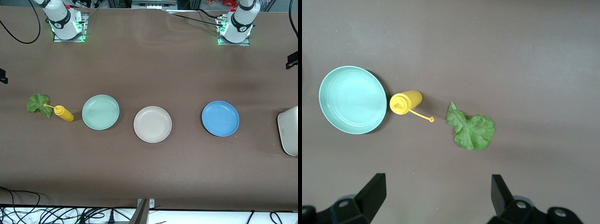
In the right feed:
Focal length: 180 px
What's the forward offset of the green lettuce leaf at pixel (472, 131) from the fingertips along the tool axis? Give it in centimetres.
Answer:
Around 37.3 centimetres
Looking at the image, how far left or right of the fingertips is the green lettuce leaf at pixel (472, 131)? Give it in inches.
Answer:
Right by 2.9 inches
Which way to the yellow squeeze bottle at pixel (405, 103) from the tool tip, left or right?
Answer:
Left
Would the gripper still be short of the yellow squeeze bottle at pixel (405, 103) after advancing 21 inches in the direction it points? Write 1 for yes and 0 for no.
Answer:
0
